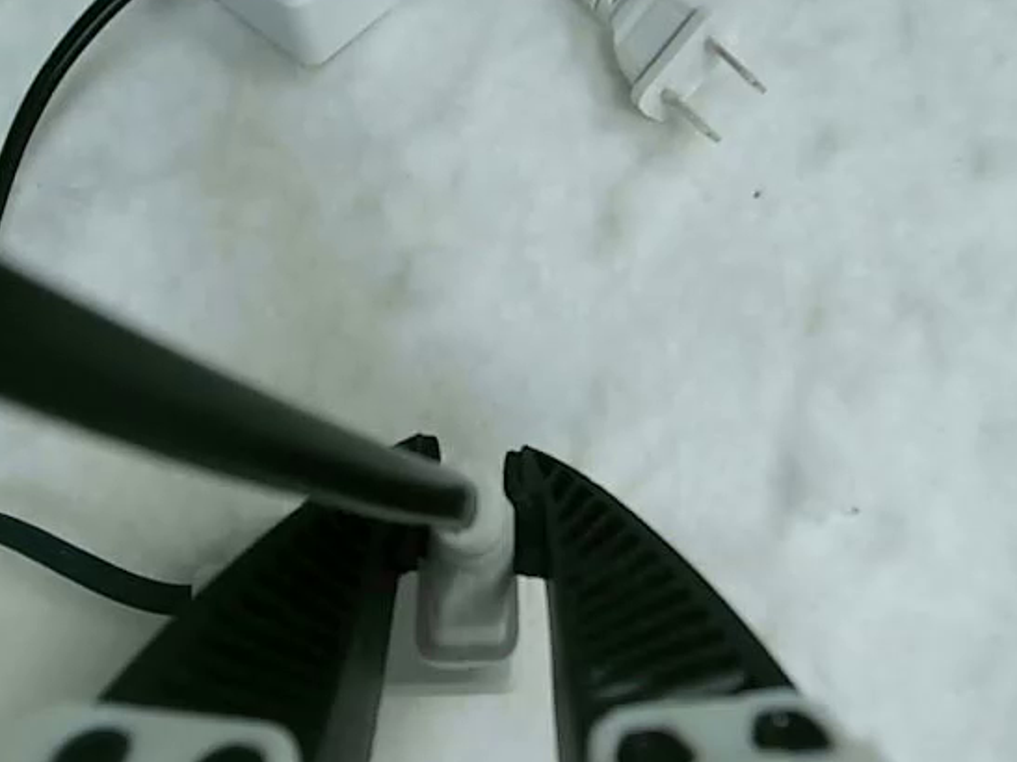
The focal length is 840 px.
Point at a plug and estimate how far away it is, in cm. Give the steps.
Location: (666, 45)
Edges: (622, 72), (706, 9)
Apparent size = sqrt((706 - 622)**2 + (72 - 9)**2) = 105 px
True size ~ 2.3 cm
Distance from the camera = focal length * true size / apparent size = 840 * 2.3 / 105 = 18.4 cm
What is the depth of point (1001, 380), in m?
0.169
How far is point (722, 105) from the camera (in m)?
0.192
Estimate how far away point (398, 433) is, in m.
0.175
